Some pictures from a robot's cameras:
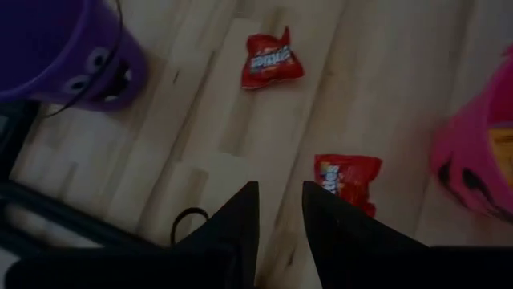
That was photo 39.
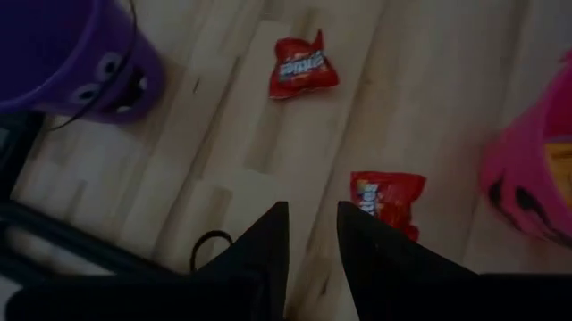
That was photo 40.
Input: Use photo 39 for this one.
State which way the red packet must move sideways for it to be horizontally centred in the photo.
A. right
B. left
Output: B.
